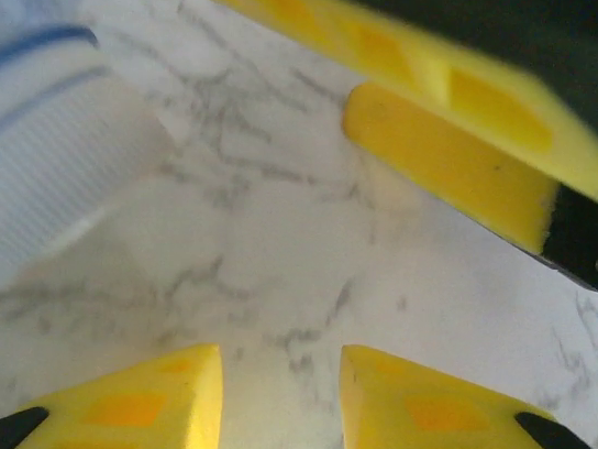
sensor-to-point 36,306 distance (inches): 3.1
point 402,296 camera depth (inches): 5.2
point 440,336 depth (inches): 5.4
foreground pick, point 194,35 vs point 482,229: point 194,35
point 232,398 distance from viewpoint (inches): 3.8
